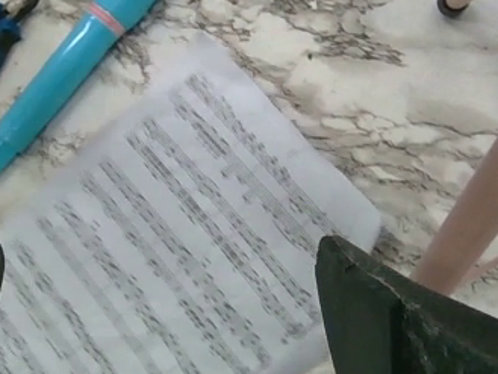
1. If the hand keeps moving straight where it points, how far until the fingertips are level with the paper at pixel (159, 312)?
About 0.108 metres.
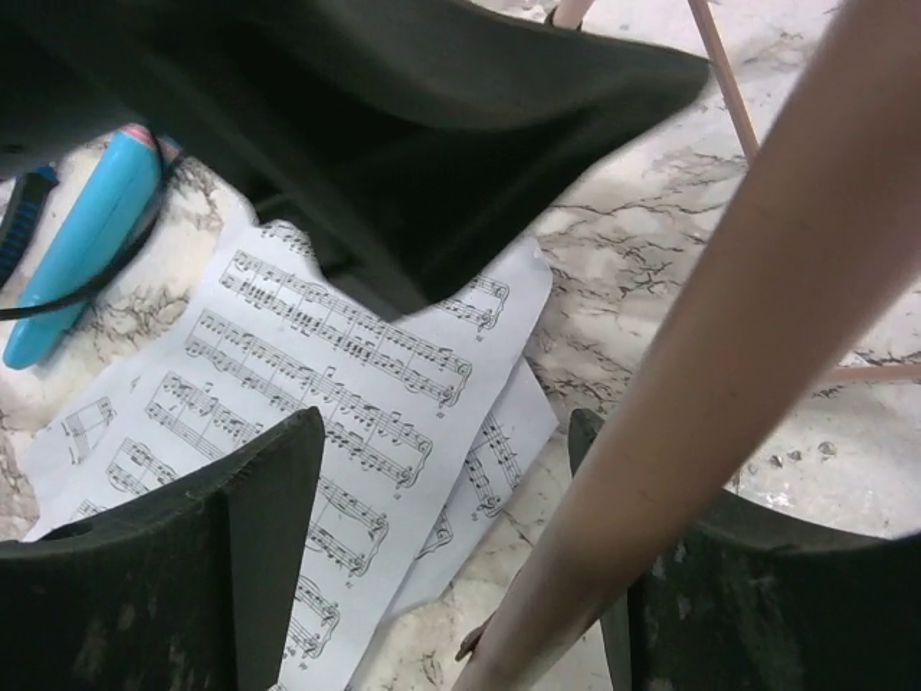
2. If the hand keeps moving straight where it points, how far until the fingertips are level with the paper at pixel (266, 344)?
About 0.125 metres.
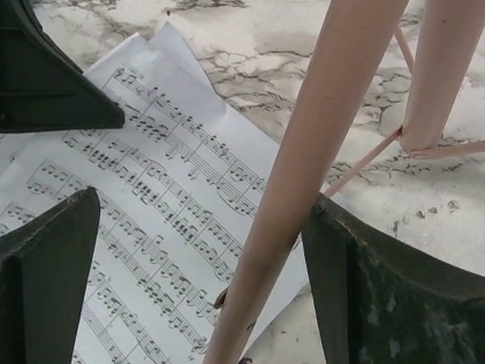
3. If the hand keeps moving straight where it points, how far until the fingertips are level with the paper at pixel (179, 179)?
About 0.106 metres.
